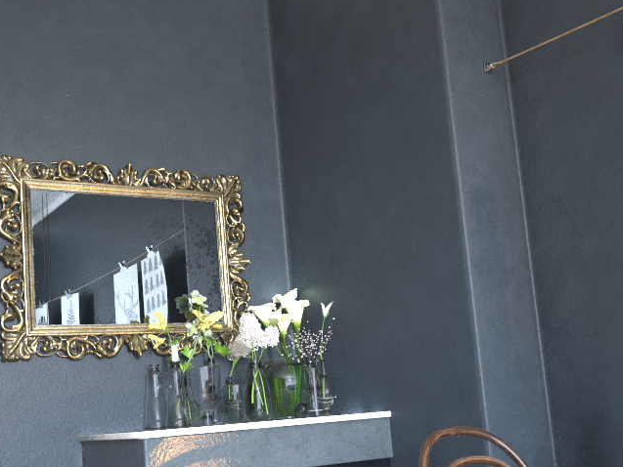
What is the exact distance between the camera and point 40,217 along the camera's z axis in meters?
3.25

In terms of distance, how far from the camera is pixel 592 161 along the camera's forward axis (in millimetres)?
2901

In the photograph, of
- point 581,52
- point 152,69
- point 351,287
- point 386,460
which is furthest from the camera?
point 152,69

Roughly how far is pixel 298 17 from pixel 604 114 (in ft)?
4.99

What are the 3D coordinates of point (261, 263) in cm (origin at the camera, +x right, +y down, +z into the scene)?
(-22, 13, 377)

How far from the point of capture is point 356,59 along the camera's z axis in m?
3.50

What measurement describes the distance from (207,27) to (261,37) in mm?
277

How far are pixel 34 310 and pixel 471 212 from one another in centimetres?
161

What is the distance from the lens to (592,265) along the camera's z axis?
2876 mm

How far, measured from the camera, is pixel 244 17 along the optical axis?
401cm

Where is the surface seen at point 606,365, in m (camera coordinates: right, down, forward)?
(0.95, 0.43, 2.80)

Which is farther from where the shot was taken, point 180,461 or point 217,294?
point 217,294

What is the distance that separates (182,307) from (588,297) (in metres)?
1.56

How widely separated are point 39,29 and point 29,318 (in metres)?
1.16

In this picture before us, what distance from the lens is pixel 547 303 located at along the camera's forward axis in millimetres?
3021

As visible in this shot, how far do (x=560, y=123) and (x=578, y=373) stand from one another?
0.85 meters

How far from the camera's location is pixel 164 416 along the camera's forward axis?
3.28 meters

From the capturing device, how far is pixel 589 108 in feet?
9.59

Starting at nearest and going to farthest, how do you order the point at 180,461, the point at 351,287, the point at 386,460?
the point at 180,461 < the point at 386,460 < the point at 351,287

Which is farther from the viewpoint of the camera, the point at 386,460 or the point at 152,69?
the point at 152,69

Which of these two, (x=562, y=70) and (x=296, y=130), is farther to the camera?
(x=296, y=130)

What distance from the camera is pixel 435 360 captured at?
3029 mm

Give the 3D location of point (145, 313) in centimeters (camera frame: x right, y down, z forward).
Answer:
(-66, 32, 340)
